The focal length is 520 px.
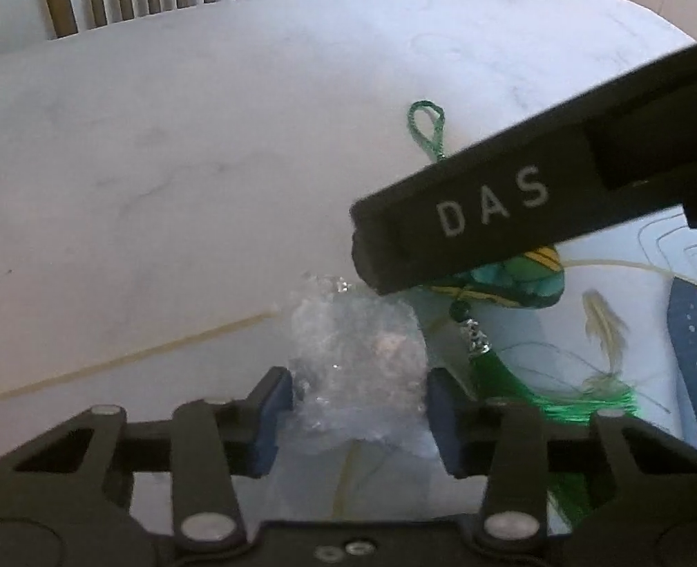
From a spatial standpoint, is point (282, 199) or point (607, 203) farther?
point (282, 199)

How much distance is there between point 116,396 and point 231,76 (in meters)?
0.21

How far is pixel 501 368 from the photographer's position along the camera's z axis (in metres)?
0.18

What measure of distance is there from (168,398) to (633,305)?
0.637ft

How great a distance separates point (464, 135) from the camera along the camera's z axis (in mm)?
269

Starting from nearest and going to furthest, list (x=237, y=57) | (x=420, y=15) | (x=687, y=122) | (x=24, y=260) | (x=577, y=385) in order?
(x=687, y=122) < (x=577, y=385) < (x=24, y=260) < (x=237, y=57) < (x=420, y=15)

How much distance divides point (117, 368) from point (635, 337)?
0.21 metres

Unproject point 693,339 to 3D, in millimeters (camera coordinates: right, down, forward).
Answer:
(154, 27, 194)

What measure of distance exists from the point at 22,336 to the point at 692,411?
0.27 meters

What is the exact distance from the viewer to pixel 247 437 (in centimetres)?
10.6

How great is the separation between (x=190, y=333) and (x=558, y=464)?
0.453 ft

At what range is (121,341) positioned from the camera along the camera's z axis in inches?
7.17

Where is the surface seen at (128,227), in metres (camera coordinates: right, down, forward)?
(-0.099, -0.024, 0.217)

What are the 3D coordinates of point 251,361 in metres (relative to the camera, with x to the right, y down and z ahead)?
(-0.035, 0.028, 0.182)

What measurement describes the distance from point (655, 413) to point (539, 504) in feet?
0.47

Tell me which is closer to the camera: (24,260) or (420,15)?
(24,260)

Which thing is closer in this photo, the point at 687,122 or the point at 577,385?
the point at 687,122

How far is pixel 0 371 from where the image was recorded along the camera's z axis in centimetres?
16.9

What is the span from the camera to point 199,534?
59mm

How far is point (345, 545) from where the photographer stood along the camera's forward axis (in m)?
0.06

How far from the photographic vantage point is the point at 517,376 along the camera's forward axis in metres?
0.18

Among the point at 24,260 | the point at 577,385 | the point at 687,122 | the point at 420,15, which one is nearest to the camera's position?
the point at 687,122

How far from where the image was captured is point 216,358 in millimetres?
181
